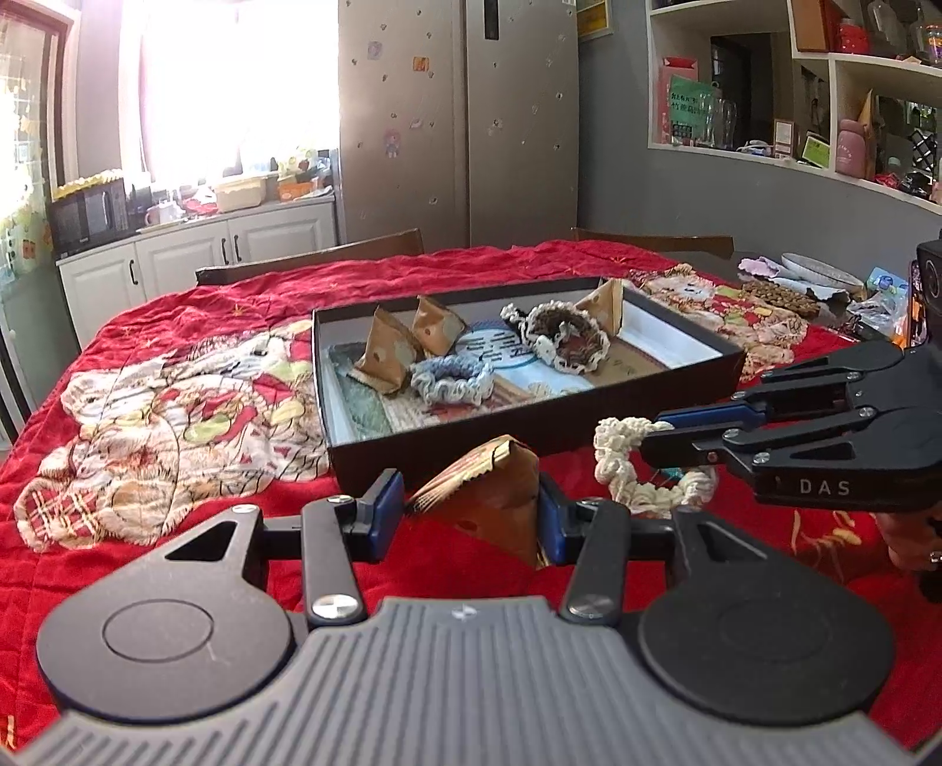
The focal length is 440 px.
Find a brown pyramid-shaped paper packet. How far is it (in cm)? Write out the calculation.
Pixel: (390, 352)
Endpoints: (370, 387), (403, 325)
Apparent size = sqrt((403 - 370)**2 + (387 - 325)**2) = 70 px
Real size ~ 5.5 cm
Distance = focal length * real size / apparent size = 440 * 5.5 / 70 = 34.6 cm
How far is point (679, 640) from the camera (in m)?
0.048
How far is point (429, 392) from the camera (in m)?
0.304
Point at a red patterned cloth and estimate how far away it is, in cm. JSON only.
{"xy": [420, 560], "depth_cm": 19.9}
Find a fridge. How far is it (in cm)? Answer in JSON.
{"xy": [459, 96], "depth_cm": 130.5}
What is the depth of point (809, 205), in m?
0.778
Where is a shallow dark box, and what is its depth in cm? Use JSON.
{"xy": [557, 423], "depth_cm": 25.7}
